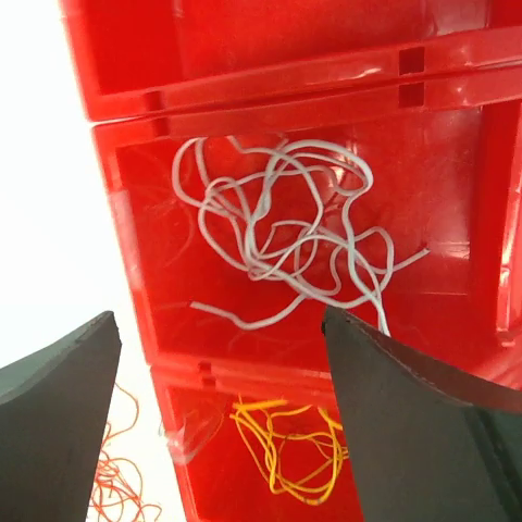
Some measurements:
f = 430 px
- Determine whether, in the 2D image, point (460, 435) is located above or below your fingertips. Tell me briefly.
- Point (460, 435) appears below the fingertips in the 2D image.
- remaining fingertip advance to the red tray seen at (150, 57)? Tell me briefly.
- 4.6 inches forward.
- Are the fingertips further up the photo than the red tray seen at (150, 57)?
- No.
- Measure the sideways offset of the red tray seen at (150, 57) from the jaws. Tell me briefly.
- 1.3 inches to the left, more or less.
